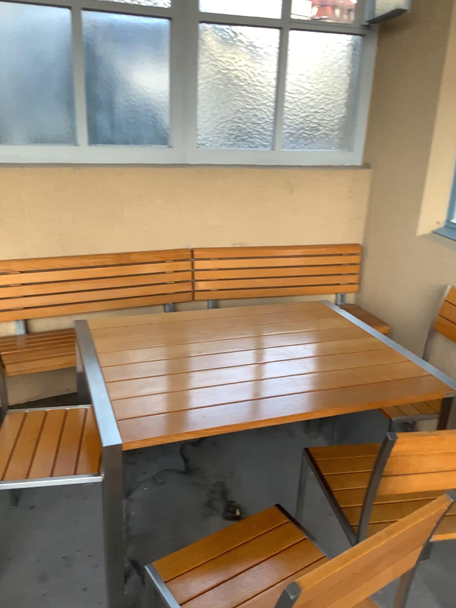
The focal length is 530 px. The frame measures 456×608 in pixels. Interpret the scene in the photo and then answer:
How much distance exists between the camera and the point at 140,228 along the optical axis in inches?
115

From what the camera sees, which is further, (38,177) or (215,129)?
(215,129)

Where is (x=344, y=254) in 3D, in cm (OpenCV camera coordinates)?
(72, -31, 328)

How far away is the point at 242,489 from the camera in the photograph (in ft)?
7.64

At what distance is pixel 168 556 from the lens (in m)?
1.42

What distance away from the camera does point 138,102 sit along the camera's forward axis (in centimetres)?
285

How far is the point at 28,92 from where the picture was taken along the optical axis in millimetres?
2614

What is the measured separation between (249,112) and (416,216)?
114cm

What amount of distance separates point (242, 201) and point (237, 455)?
1.42 meters

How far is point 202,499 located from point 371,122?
230 centimetres

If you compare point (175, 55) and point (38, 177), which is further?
point (175, 55)

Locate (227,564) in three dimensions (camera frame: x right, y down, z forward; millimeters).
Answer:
(-1, 671, 1369)

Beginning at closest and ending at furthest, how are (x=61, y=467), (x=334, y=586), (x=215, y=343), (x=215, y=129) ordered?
(x=334, y=586) → (x=61, y=467) → (x=215, y=343) → (x=215, y=129)

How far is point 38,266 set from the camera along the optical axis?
2.68 meters

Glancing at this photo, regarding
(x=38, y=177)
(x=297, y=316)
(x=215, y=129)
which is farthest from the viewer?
(x=215, y=129)

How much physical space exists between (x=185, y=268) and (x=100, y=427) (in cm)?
163

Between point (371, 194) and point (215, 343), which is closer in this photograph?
point (215, 343)

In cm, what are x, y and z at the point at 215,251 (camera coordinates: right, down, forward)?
(-8, -31, 306)

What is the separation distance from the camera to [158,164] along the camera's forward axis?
2836 mm

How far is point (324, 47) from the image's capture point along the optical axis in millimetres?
3220

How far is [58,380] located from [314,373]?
4.43 ft

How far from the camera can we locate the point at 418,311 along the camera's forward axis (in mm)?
2736

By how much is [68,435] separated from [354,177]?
7.40 feet
